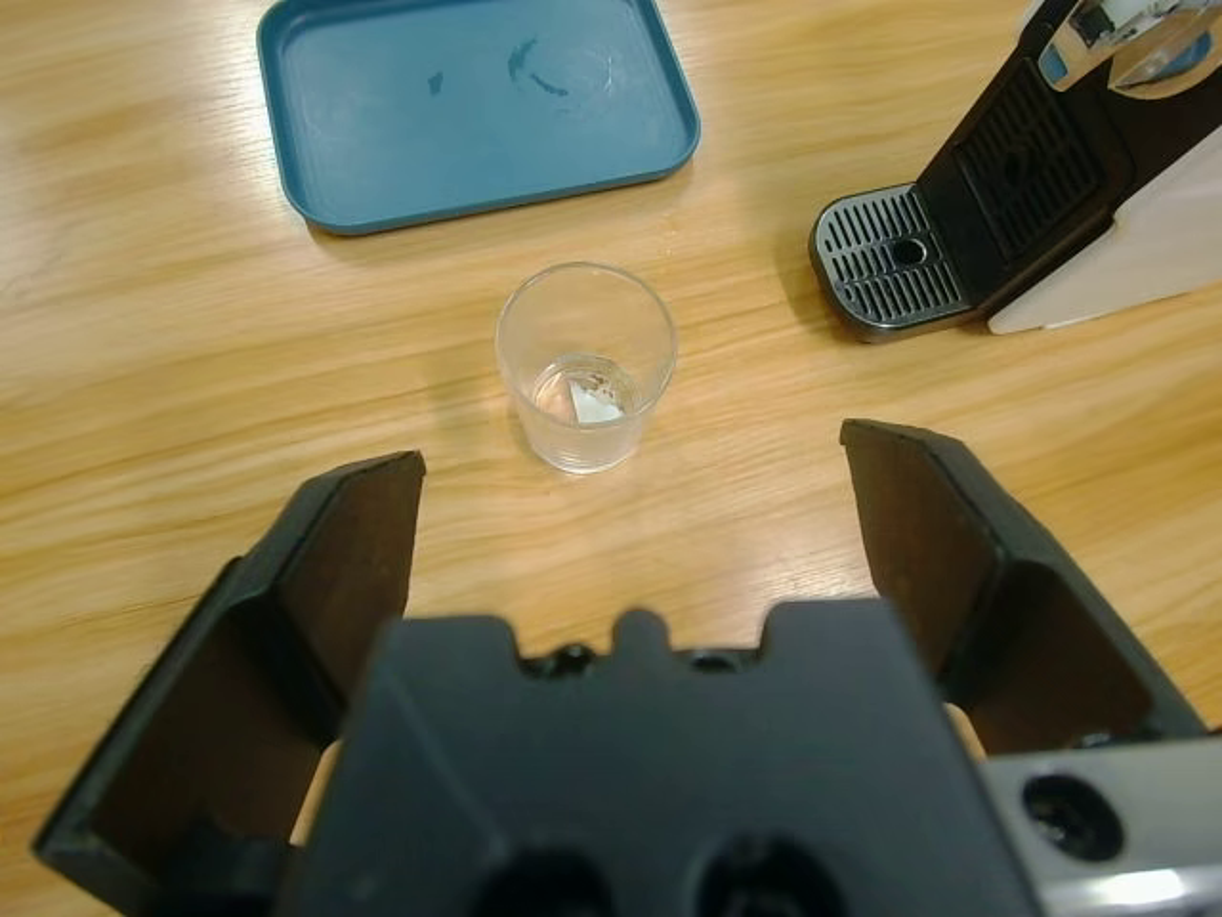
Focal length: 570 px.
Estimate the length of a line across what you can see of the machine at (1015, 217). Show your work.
Physical size ≈ 13.9 cm
Edges: (1015, 46), (1015, 329)
Size in the image = 329 − 46 = 283 px
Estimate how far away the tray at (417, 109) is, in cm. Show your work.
Physical size ≈ 24.2 cm
Edges: (271, 126), (673, 53)
Size in the image = √((673 − 271)² + (126 − 53)²) = 409 px
Depth = focal length × physical size ÷ size in the image = 570 × 24.2 ÷ 409 = 33.7 cm
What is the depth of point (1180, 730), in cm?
5.6
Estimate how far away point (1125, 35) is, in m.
0.183
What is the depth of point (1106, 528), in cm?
32.0
